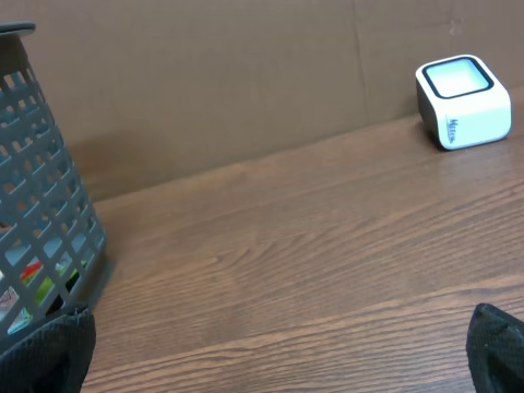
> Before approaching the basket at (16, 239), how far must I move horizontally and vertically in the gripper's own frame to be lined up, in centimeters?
Left: 21.2 centimetres, down: 8.5 centimetres
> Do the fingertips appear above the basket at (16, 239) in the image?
No
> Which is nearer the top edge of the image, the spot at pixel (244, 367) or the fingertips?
The fingertips
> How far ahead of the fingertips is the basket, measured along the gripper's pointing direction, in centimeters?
About 17.2 centimetres
